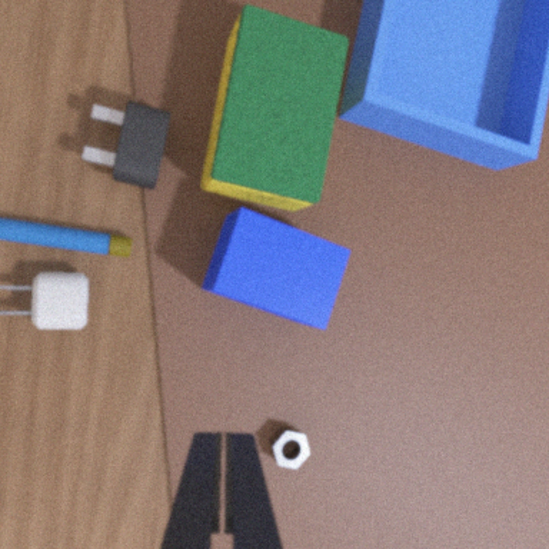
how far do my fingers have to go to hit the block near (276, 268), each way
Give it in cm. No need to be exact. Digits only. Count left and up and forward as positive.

(-3, 3, 10)

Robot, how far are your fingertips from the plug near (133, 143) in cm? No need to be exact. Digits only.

15

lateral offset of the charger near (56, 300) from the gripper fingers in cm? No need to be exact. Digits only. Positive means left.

8

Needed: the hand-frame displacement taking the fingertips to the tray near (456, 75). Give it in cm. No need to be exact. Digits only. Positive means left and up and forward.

(-15, 15, 19)

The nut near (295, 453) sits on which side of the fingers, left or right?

right

